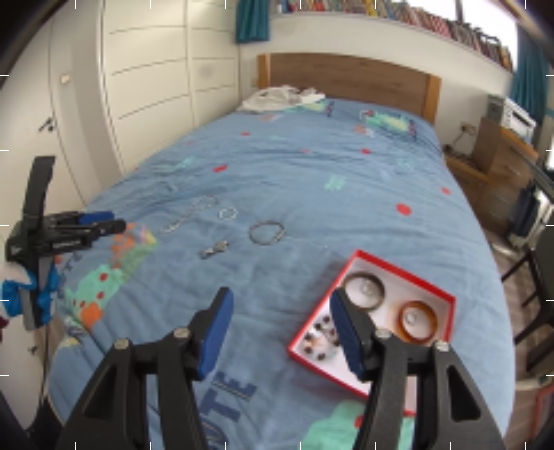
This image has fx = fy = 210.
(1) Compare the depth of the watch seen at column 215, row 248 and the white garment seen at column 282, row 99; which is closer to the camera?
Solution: watch
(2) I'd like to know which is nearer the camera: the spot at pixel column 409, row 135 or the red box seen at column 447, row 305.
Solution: red box seen at column 447, row 305
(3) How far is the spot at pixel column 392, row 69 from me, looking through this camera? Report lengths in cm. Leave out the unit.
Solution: 109.9
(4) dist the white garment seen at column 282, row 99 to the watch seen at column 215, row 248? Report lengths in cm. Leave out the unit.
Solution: 131.3
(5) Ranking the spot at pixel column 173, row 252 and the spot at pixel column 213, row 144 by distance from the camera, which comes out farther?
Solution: spot at pixel column 213, row 144
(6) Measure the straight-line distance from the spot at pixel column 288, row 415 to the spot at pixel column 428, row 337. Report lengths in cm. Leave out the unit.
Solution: 23.2
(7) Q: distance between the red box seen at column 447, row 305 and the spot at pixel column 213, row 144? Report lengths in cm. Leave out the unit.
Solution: 93.8
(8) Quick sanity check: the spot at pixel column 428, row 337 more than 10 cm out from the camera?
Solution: Yes.
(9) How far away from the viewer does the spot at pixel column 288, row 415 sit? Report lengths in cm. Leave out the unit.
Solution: 19.5
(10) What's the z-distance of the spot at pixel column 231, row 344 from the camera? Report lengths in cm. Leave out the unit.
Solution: 26.9
